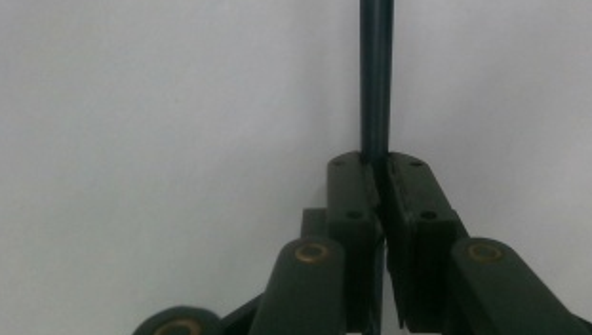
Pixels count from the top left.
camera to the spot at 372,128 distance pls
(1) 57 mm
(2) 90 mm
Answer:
(2) 90 mm
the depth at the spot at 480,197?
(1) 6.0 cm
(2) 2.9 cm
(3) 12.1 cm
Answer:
(3) 12.1 cm
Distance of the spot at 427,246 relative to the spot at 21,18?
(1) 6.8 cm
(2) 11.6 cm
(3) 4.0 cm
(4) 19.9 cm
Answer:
(2) 11.6 cm
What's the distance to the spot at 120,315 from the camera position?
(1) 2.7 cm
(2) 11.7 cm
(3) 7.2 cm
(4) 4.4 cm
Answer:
(2) 11.7 cm
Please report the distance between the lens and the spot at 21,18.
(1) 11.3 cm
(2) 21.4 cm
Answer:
(1) 11.3 cm
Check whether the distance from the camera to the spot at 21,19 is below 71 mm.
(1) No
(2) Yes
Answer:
(1) No
